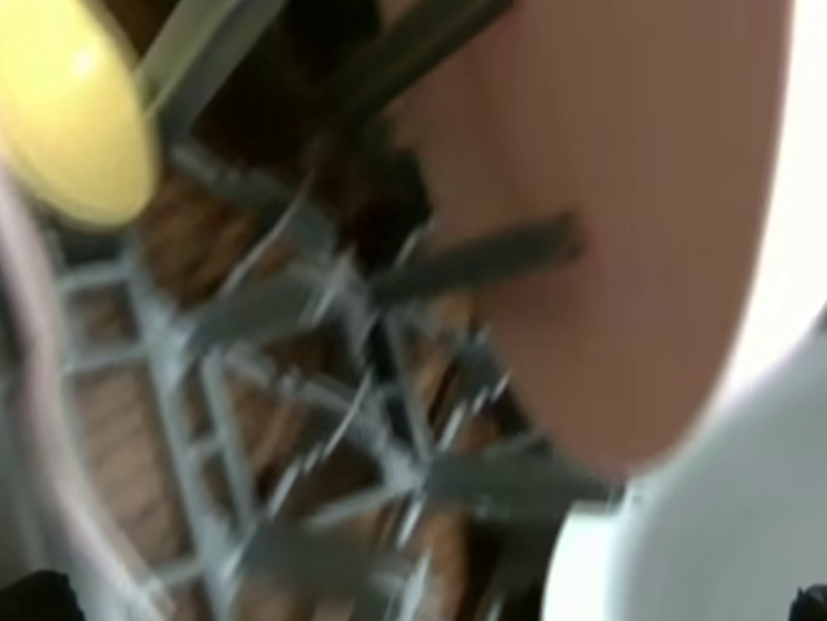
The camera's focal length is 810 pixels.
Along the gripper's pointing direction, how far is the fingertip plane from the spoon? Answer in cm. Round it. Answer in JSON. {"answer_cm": 9}
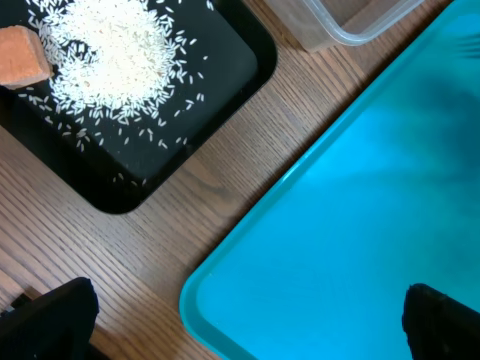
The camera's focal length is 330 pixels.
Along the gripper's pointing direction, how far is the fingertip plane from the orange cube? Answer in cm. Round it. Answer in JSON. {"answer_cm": 18}
